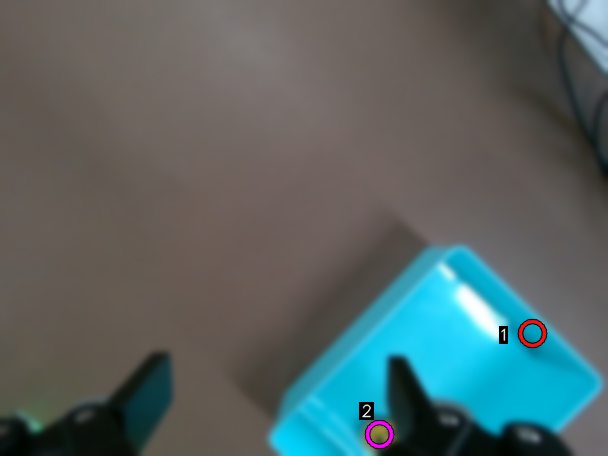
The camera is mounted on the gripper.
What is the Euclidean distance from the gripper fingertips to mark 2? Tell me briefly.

About 16.4 in straight-line.

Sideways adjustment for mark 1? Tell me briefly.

11.8 in right.

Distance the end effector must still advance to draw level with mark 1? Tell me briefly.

Close to 11.2 in.

